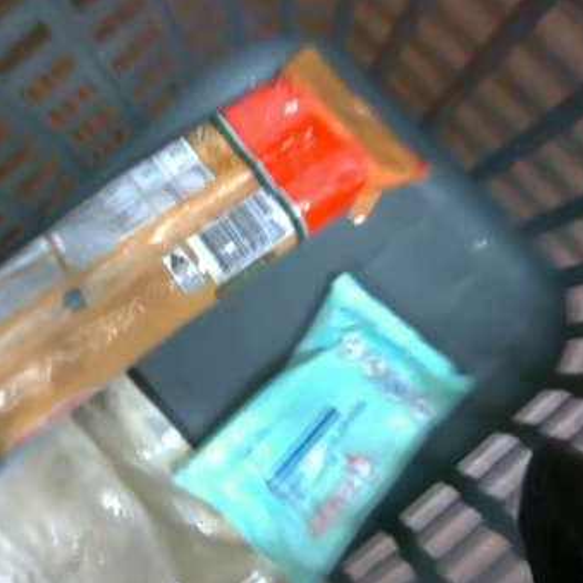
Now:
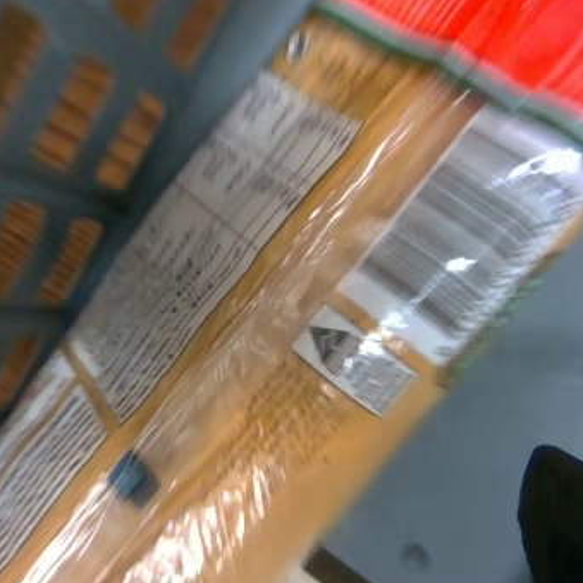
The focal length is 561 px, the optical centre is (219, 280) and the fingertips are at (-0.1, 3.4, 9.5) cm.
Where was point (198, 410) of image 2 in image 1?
[113, 276]
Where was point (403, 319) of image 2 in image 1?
[208, 260]
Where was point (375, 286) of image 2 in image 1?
[201, 244]
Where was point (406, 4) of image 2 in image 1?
[248, 134]
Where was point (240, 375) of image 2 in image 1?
[136, 265]
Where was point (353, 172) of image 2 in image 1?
[207, 196]
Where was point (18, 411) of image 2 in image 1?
[8, 261]
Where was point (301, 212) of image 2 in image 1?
[181, 205]
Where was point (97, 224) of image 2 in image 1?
[74, 175]
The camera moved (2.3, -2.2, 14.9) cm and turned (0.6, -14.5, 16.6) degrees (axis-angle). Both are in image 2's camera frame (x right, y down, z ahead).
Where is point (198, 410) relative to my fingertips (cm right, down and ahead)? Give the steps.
Same point in image 1: (113, 276)
Lens distortion: small
Corrected for the turn = (113, 276) rotated by (-0.6, 14.5, -16.6) degrees = (258, 292)
Parallax in y = 292 - 410 = -118 px
Pixels from centre = 292 - 280 = 12 px
Depth = (focal length * move down - pixels from centre * move ahead) / parallax = (561 * (-2.2) - 12 * 14.9) / (-118) = (-1234.2 - 178.8) / (-118) = -1413 / (-118) = 12.0 cm
Right of the camera = (x - centre x) * depth / focal length = (198 - 219) * 12.0 / 561 = -0.4 cm
Down from the camera = (y - centre y) * depth / focal length = (410 - 280) * 12.0 / 561 = 2.8 cm
Offset = (right, down, depth) - fingertips = (-0.4, 2.8, 12.0) - (-0.1, 3.4, 9.5) = (-0.3, -0.6, 2.5) cm
Between the fingers? no
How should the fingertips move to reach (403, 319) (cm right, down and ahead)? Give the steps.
Same point in image 1: (208, 260)
Lens distortion: small
Corrected for the turn = (208, 260) rotated by (-0.6, 14.5, -16.6) degrees = (346, 249)
Parallax in y = 249 - 319 = -70 px
Pixels from centre = 249 - 280 = -31 px
Depth = (focal length * move down - pixels from centre * move ahead) / parallax = (561 * (-2.2) - (-31) * 14.9) / (-70) = (-1234.2 - (-461.9)) / (-70) = -772.3 / (-70) = 11.0 cm
Right of the camera = (x - centre x) * depth / focal length = (403 - 219) * 11.0 / 561 = 3.6 cm
Down from the camera = (y - centre y) * depth / focal length = (319 - 280) * 11.0 / 561 = 0.8 cm
Offset = (right, down, depth) - fingertips = (3.6, 0.8, 11.0) - (-0.1, 3.4, 9.5) = (3.7, -2.6, 1.5) cm
Between the fingers? no
